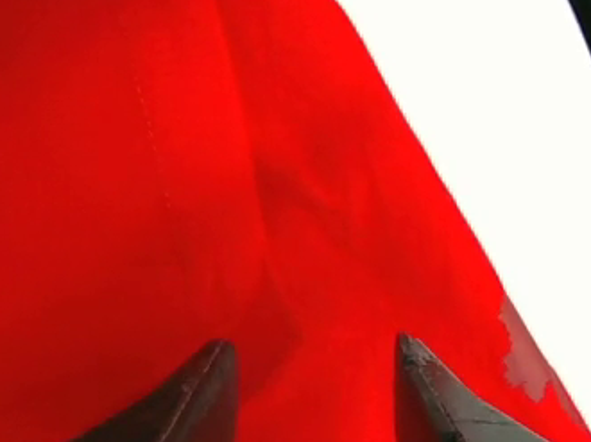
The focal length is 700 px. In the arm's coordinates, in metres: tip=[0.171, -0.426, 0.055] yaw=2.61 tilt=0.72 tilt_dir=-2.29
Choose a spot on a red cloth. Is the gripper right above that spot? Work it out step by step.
Red cloth: at (67, 127)
Spot straight below the gripper: (292, 318)
Gap right in the image ≈ -0.054 m
Gap up in the image ≈ 0.050 m
Image right, in the arm's axes = (cos(yaw), sin(yaw)) = (cos(2.61), sin(2.61)) = (-0.862, 0.507)
Image up, in the arm's axes = (-sin(yaw), cos(yaw)) = (-0.507, -0.862)
Move = gap right × image right + gap up × image up = -0.054 × (-0.862, 0.507) + 0.050 × (-0.507, -0.862) = (0.021, -0.070) m
New position = tip + move = (0.171, -0.426) + (0.021, -0.070) = (0.192, -0.496) m
Length of the move = √(0.021² + (-0.070)²) = 0.073 m
Lined up (within 0.02 m)? 0.073 ≥ 0.02, so no
